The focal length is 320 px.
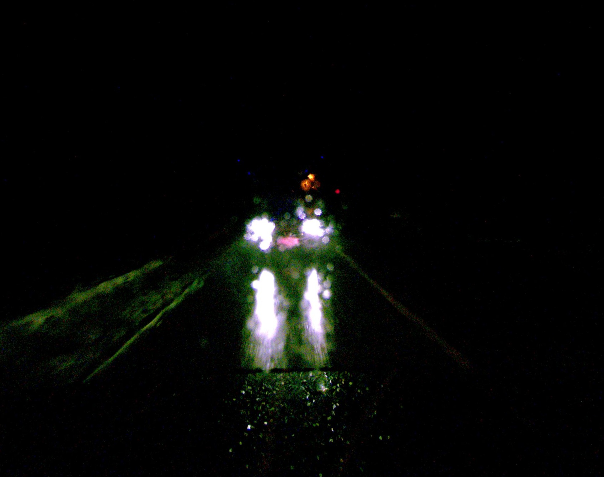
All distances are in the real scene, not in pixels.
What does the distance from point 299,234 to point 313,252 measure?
0.87m

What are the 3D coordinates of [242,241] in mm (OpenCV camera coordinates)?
(-2448, 142, 13321)

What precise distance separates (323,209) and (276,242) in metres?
42.3

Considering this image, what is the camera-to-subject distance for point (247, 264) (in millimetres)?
9104

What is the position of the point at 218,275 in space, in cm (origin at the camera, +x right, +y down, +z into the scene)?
(-199, 90, 775)

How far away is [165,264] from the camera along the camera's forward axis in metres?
8.54

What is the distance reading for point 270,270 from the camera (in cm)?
823

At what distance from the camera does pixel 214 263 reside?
8.92 metres

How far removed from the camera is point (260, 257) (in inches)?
398

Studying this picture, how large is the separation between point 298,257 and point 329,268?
4.62 feet

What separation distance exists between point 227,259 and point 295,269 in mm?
2447

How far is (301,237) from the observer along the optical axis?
10088mm

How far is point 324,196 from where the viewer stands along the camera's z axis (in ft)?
221

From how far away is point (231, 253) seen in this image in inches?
414

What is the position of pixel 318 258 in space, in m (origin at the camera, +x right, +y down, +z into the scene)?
(0.50, 0.61, 9.98)

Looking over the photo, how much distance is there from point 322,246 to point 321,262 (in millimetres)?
2822

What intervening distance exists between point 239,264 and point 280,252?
1.24 meters

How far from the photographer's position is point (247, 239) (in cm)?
1419
